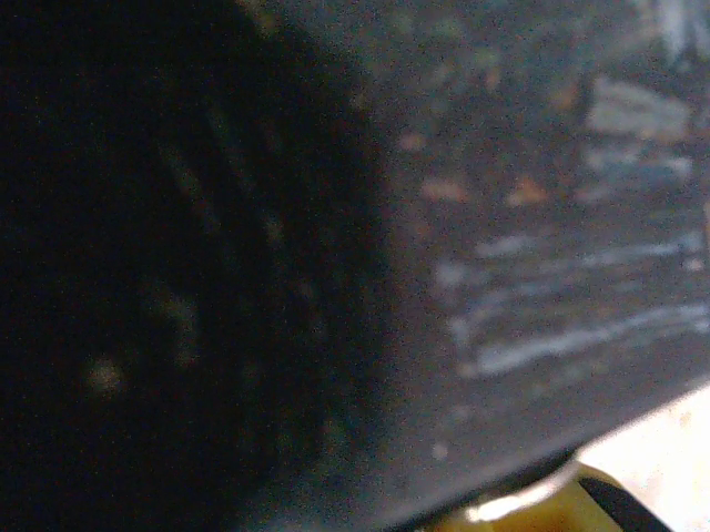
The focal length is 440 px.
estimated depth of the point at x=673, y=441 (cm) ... 20.1
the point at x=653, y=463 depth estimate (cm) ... 19.2
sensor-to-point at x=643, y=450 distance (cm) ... 18.8
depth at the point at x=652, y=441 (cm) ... 19.2
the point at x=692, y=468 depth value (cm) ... 20.9
